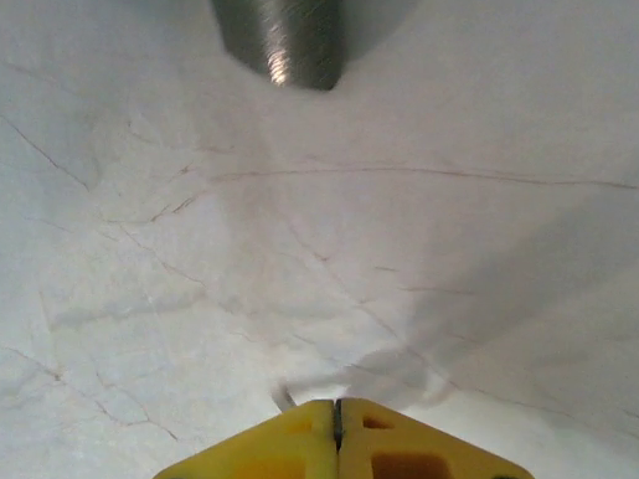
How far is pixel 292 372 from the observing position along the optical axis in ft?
0.436

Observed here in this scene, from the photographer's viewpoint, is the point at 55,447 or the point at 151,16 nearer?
the point at 151,16

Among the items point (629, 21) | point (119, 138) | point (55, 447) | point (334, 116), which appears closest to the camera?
point (629, 21)

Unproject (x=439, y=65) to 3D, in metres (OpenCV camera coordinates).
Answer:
(0.028, -0.040, 0.112)

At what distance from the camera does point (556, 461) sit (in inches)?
4.26

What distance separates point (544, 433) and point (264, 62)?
0.354 ft

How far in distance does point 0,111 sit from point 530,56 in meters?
0.169

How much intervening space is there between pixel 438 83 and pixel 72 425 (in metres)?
0.160

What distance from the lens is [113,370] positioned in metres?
0.158

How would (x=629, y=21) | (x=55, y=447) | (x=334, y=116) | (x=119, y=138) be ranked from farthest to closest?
(x=55, y=447) > (x=119, y=138) > (x=334, y=116) > (x=629, y=21)

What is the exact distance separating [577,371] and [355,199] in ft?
0.211

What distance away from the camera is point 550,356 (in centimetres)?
10.7

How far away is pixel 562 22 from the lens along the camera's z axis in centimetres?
10.2

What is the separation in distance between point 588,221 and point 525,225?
1.3 cm

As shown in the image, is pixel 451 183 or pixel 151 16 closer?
pixel 451 183

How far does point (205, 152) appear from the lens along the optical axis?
139 millimetres

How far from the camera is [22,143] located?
166 millimetres

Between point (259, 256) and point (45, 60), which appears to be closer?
point (259, 256)

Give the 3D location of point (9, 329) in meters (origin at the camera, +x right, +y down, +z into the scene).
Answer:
(-0.111, 0.032, 0.176)

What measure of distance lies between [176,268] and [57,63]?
7.8 centimetres

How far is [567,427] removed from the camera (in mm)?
107

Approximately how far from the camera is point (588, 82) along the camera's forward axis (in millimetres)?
101

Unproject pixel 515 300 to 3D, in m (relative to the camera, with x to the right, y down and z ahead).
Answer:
(0.045, 0.014, 0.110)
